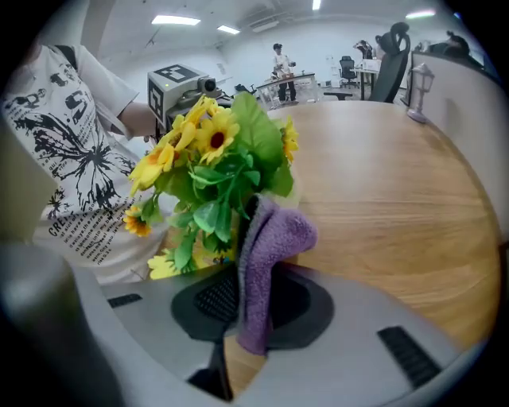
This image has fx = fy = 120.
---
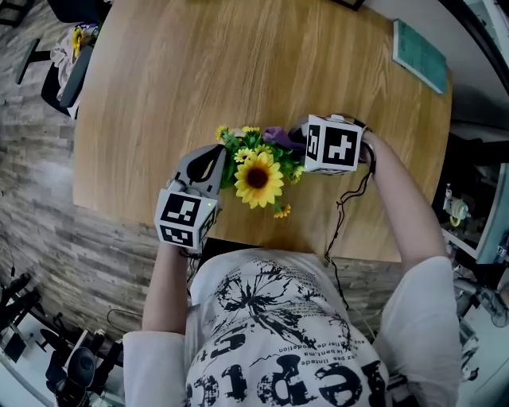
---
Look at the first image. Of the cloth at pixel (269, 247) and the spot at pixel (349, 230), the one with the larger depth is the spot at pixel (349, 230).
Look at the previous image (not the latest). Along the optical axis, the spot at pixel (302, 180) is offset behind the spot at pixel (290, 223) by 97 millimeters.
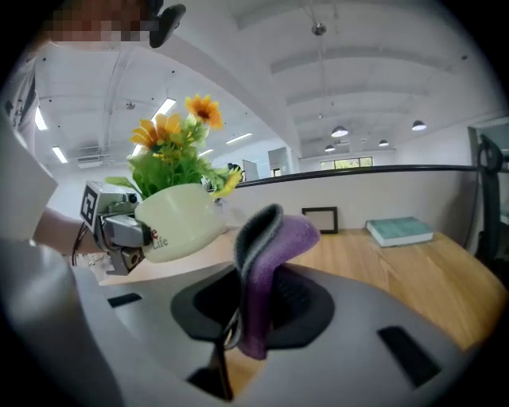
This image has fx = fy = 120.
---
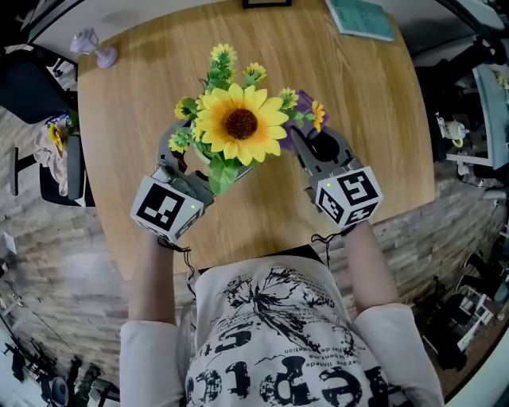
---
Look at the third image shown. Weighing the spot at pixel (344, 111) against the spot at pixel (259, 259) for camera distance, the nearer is the spot at pixel (259, 259).
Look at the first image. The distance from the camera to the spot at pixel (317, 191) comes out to 165 millimeters.
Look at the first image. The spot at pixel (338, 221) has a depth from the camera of 130 millimeters.
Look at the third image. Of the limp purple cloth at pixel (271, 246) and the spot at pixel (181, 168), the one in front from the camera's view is the limp purple cloth at pixel (271, 246).
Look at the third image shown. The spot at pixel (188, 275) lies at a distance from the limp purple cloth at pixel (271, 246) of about 61 millimeters.
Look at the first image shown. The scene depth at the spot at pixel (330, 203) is 147 millimeters.
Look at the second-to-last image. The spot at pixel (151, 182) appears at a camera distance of 115 millimeters.
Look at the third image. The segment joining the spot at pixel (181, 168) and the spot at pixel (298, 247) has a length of 152 millimeters.
